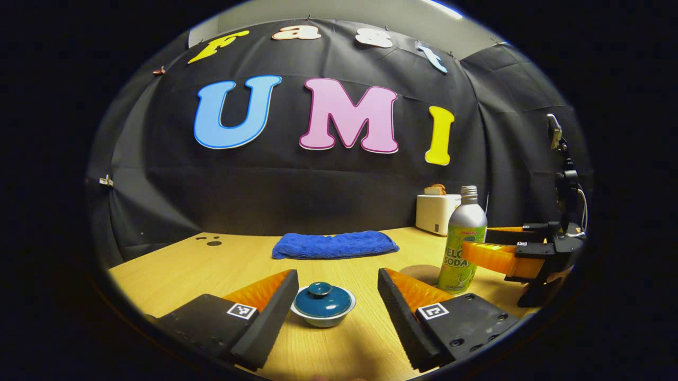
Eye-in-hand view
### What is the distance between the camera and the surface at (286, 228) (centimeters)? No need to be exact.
roughly 55 cm

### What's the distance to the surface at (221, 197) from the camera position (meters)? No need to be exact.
roughly 0.49 m

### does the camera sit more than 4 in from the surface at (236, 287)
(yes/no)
yes

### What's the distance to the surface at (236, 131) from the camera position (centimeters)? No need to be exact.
roughly 45 cm

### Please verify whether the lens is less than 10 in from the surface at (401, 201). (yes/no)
no

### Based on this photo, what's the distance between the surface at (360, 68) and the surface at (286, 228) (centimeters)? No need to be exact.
roughly 77 cm

